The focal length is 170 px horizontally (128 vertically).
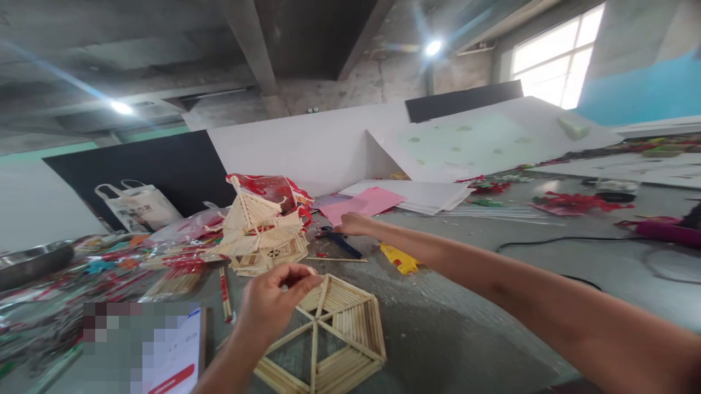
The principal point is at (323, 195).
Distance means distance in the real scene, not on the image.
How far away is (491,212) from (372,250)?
37.1cm

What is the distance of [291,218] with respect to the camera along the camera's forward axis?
0.473m

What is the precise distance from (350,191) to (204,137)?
81.5cm

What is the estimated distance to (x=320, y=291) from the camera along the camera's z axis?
0.310 meters

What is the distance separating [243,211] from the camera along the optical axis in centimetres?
37.1

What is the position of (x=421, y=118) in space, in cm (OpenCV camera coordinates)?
(57.1, -60.1, 100.8)

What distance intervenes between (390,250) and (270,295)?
272 mm

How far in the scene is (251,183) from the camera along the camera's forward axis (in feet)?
2.228

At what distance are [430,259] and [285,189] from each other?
58.8cm

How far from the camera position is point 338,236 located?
19.23 inches

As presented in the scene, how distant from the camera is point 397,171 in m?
0.988

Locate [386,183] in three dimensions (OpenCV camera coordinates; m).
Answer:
(0.306, -0.075, 0.840)

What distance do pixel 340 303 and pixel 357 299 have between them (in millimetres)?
30

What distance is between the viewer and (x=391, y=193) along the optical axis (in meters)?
0.683

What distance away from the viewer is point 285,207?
753 millimetres

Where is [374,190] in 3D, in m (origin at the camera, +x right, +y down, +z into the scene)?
(0.220, -0.028, 0.752)

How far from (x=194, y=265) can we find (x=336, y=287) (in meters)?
0.402

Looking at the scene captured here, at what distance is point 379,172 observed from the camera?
41.12 inches
